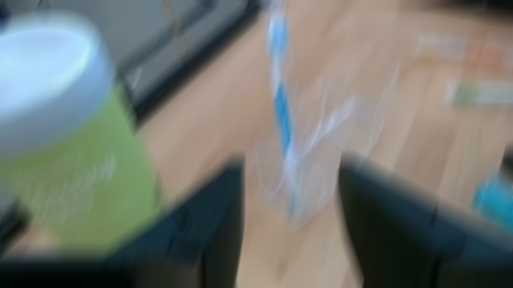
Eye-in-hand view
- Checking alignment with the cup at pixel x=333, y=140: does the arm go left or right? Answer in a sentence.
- In this image, the cup at pixel x=333, y=140 sits on the gripper's right.
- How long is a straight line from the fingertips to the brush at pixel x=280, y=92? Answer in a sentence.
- Measured from the fingertips, the brush at pixel x=280, y=92 is 24.8 centimeters away.
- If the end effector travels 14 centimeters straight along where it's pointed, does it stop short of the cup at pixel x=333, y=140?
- yes
